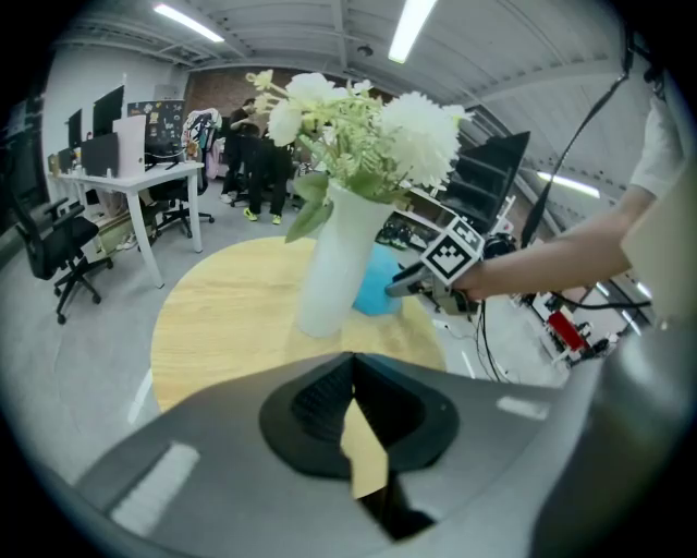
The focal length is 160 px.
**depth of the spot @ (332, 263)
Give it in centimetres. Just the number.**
19.4

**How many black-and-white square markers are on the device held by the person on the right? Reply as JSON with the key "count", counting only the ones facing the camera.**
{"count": 2}

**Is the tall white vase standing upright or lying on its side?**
The tall white vase is standing upright.

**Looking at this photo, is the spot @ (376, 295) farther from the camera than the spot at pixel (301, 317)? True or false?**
True.

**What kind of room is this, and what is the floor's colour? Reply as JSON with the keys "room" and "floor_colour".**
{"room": "office or workshop", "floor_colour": "grey"}

